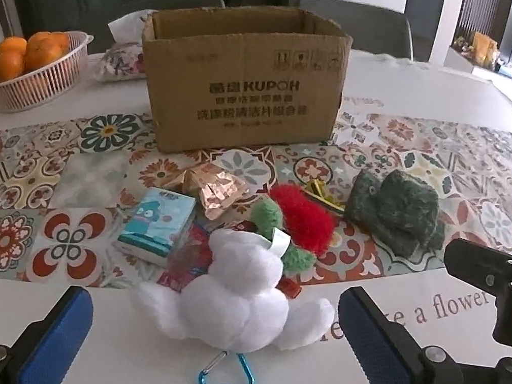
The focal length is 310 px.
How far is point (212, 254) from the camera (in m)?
0.259
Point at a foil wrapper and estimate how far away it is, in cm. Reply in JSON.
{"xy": [219, 187], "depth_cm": 32.6}
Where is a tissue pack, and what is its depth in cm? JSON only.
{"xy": [158, 230], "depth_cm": 28.6}
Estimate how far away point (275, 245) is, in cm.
22.3
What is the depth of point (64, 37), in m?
0.587
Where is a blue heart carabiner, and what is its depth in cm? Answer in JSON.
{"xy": [226, 375], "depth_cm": 22.3}
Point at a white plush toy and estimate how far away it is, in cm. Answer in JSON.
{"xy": [239, 304], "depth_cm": 20.4}
